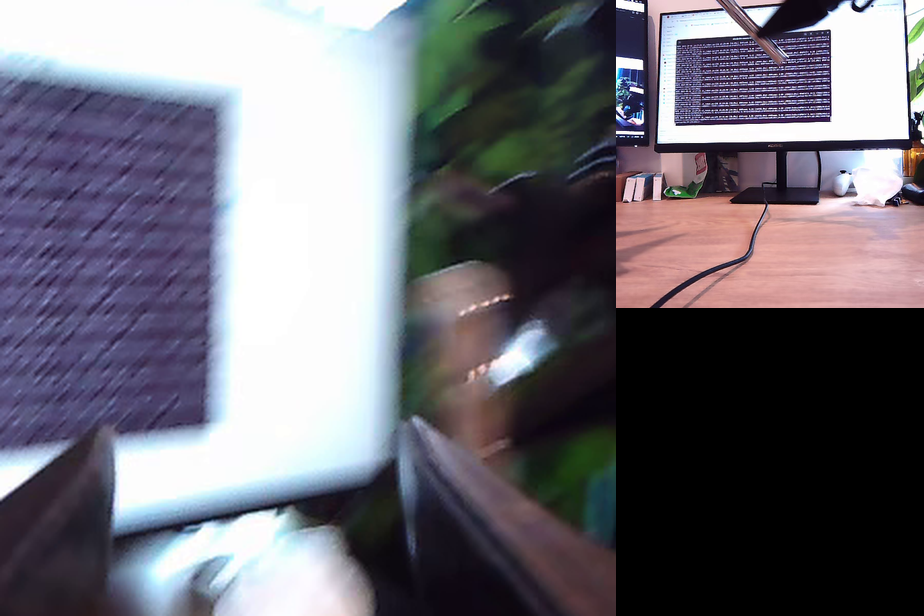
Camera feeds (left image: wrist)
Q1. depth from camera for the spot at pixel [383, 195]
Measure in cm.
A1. 65.0

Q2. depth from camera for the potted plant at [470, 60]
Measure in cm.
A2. 87.5

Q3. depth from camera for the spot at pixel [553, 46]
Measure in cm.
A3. 93.5

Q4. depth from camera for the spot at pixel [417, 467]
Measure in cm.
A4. 12.2

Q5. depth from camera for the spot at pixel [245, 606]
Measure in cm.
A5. 64.5

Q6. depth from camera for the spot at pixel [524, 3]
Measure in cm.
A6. 90.3

